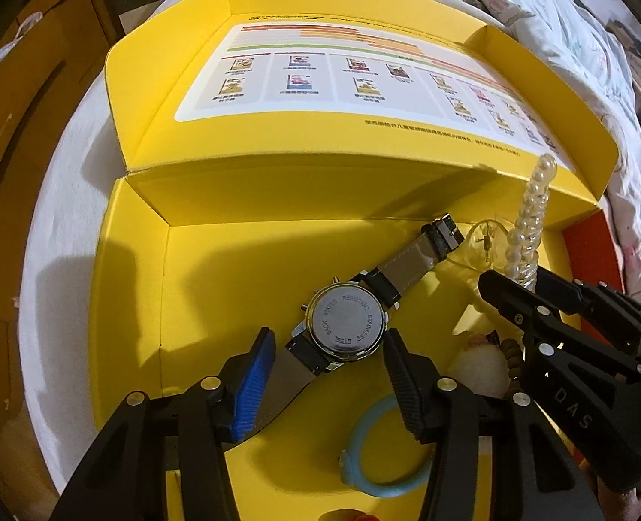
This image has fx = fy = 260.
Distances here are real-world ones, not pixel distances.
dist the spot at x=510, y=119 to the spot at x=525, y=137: 2 cm
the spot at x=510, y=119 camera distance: 14 cm
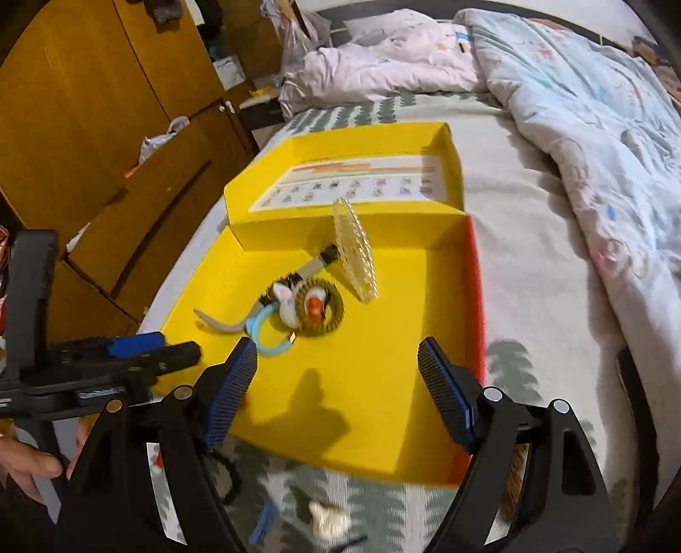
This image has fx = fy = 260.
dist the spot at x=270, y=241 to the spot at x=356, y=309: 17 cm
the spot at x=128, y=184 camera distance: 68 cm
